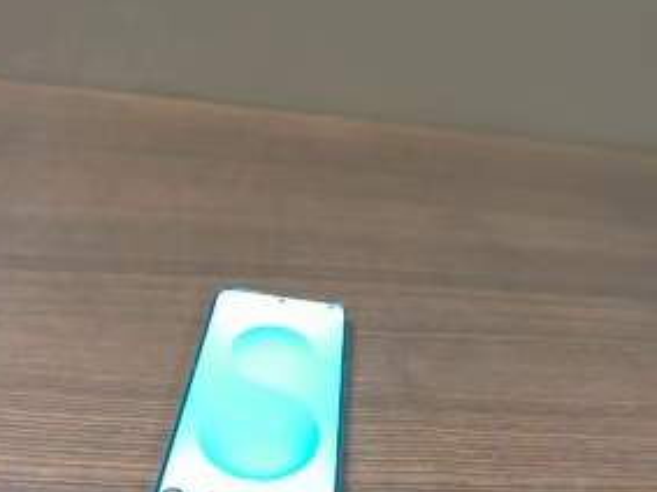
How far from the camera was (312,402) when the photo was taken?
0.334 m

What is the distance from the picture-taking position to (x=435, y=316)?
415mm

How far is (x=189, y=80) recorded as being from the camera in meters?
0.605

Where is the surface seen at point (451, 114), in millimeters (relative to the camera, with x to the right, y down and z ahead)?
(106, -113, 640)

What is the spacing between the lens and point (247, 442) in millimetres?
311

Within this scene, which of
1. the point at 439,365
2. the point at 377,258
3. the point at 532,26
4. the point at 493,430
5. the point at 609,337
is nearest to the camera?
the point at 493,430

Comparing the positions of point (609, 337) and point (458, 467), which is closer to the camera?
point (458, 467)

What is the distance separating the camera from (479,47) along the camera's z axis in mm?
608

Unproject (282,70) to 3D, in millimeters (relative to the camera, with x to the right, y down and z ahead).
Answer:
(-37, -142, 605)

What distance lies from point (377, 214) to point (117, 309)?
0.621 ft

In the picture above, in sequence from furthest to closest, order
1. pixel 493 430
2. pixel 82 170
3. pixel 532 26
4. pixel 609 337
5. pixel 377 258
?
pixel 532 26
pixel 82 170
pixel 377 258
pixel 609 337
pixel 493 430

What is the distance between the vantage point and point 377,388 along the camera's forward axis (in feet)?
1.188

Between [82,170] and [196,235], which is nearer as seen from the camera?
[196,235]

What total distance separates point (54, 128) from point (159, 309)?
0.697ft

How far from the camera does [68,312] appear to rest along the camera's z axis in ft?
1.223

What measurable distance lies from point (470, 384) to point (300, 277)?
0.369 ft

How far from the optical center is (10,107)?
1.790 ft

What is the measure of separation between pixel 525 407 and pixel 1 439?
234 mm

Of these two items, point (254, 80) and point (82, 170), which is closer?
point (82, 170)

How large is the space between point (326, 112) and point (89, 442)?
38.4cm

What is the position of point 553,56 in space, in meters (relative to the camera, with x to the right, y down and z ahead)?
(0.188, -0.158, 0.617)

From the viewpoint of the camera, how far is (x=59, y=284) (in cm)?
38.8

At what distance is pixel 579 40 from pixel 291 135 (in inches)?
9.94
